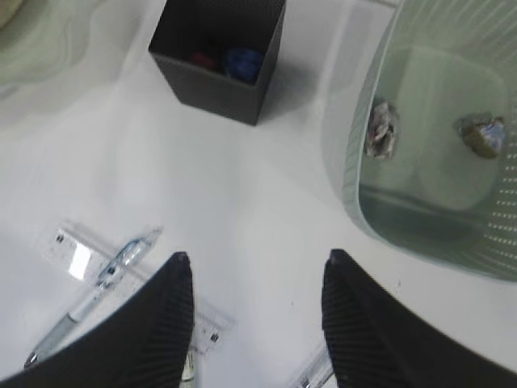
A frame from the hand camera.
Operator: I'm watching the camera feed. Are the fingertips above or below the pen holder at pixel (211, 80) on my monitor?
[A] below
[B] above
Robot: [A]
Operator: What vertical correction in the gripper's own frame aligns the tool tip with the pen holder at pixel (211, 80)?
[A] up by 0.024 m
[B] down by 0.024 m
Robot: [A]
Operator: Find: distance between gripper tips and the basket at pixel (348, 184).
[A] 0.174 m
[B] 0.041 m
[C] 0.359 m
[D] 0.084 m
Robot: [A]
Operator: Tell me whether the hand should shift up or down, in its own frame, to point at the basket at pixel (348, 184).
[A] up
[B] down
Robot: [B]
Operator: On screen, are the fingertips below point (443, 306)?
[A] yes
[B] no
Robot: [B]
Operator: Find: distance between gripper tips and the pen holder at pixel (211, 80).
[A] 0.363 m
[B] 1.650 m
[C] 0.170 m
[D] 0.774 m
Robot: [C]
